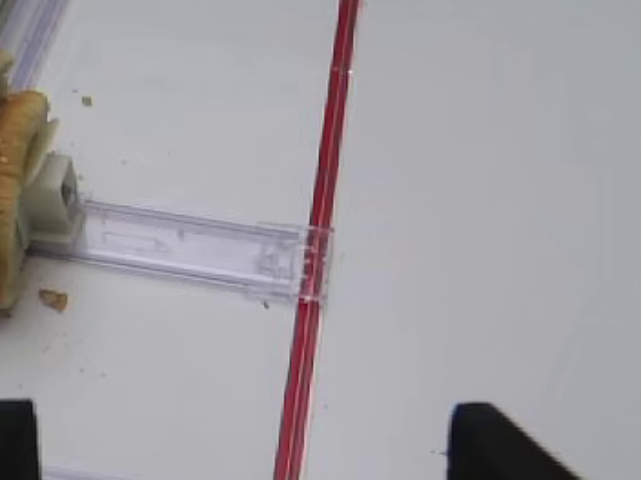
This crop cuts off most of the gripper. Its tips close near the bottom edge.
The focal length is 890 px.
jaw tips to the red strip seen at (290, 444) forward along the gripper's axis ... 20 centimeters
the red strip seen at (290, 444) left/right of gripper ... right
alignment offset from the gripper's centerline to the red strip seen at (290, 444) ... 2 centimeters right / 14 centimeters down
